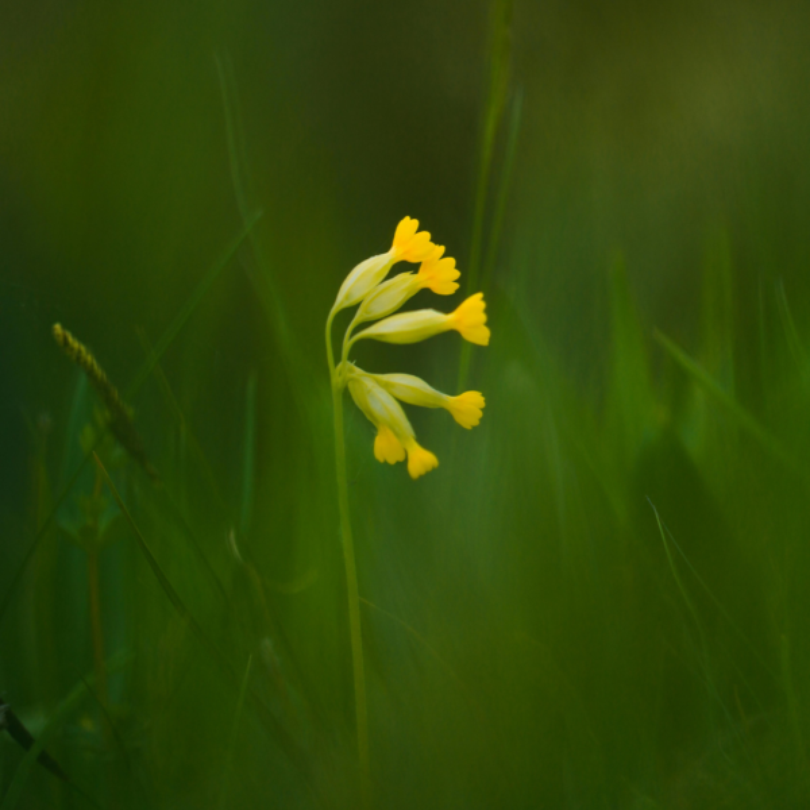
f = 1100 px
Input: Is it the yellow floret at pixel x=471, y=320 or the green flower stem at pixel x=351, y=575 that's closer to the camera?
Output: The green flower stem.
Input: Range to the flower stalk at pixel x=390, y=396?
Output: 21.8 centimetres.
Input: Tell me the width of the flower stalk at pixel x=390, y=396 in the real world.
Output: 3.1 centimetres.
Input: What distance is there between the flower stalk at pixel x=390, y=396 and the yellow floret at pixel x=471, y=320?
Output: 2.3 centimetres.
